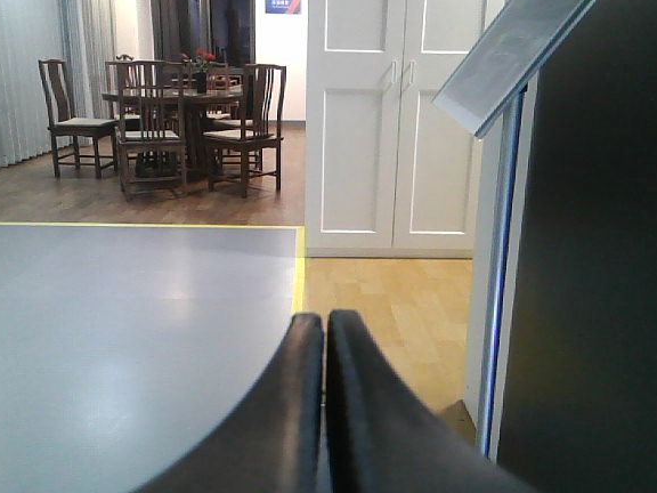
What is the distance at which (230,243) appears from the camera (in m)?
3.16

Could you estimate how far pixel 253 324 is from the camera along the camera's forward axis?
227.1 centimetres

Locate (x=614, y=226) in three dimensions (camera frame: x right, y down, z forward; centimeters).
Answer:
(41.0, -2.9, 81.3)

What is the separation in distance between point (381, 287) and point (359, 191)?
560 mm

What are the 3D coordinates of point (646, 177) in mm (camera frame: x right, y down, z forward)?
(414, -91, 735)

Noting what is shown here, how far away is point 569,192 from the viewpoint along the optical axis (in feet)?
3.10

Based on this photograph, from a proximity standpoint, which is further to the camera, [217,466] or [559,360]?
[559,360]

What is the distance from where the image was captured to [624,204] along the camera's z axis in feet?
2.59

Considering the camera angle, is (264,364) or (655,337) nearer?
(655,337)

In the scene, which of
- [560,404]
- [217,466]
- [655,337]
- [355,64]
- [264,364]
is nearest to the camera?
[217,466]

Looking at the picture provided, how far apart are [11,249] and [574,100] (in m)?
3.18

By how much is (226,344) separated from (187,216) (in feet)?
5.86

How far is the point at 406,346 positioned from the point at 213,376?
0.71m

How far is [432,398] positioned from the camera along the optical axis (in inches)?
71.45

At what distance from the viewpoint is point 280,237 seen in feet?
10.64

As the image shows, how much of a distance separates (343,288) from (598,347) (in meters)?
1.79

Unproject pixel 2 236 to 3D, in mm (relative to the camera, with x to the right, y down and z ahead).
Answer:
(-1993, -61, 3425)

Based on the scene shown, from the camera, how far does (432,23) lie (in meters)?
2.63

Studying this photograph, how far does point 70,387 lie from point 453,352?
51.86 inches

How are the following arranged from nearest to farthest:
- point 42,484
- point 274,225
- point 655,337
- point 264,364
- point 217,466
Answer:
point 217,466
point 655,337
point 42,484
point 264,364
point 274,225

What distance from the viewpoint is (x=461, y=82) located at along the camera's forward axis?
79.4 centimetres

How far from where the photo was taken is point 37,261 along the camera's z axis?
2995 mm

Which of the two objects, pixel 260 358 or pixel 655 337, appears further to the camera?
pixel 260 358
